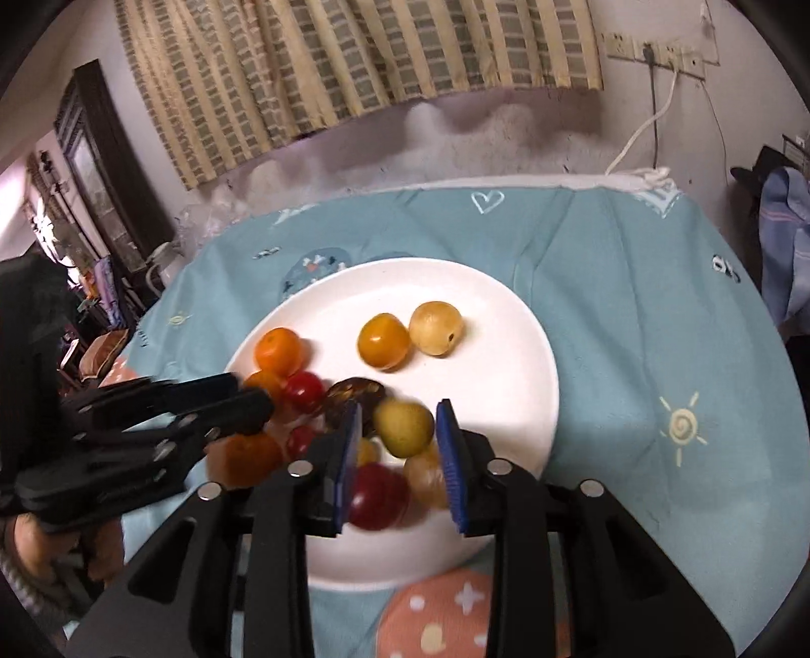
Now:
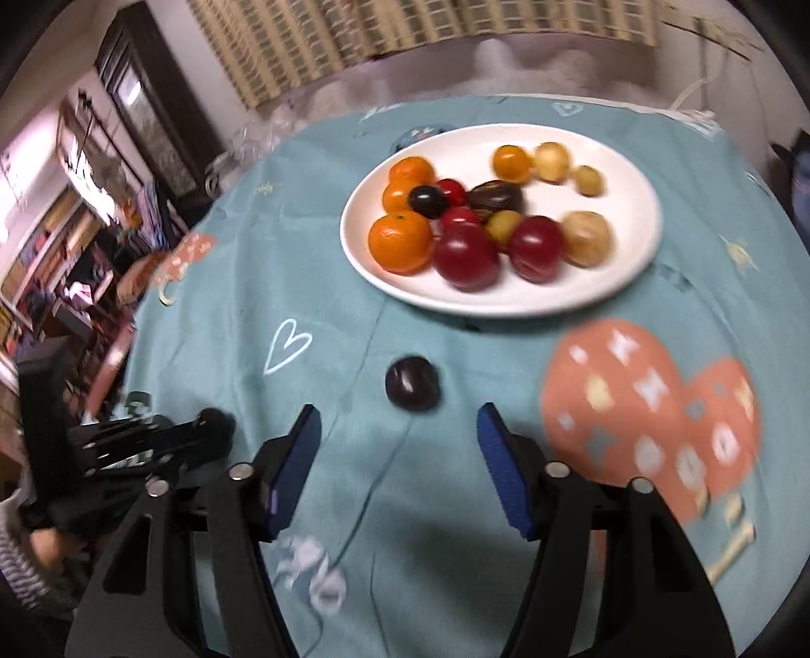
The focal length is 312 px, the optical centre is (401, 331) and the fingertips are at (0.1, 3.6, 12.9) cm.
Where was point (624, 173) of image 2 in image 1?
[526, 334]
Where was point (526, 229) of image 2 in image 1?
[355, 487]
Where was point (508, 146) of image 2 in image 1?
[381, 317]
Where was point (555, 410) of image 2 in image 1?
[388, 649]
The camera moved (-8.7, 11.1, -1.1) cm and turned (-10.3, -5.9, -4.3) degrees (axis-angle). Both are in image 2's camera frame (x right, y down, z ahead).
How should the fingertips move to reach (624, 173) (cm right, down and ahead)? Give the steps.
In image 1: (526, 334)
Lens distortion: too large to triangulate
Depth by eye ≈ 18.3 cm
Right of the camera ≈ 18.5 cm
Down from the camera ≈ -13.1 cm
From the fingertips = (right, down, depth) − fingertips = (18.5, -13.1, 18.3) − (0.1, 3.6, 12.9) = (18.4, -16.7, 5.4) cm
Between the fingers? no
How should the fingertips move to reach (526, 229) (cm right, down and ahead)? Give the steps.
In image 1: (355, 487)
Lens distortion: too large to triangulate
Depth by eye ≈ 16.3 cm
Right of the camera ≈ 7.2 cm
Down from the camera ≈ -5.9 cm
From the fingertips = (right, down, depth) − fingertips = (7.2, -5.9, 16.3) − (0.1, 3.6, 12.9) = (7.1, -9.5, 3.4) cm
Between the fingers? no
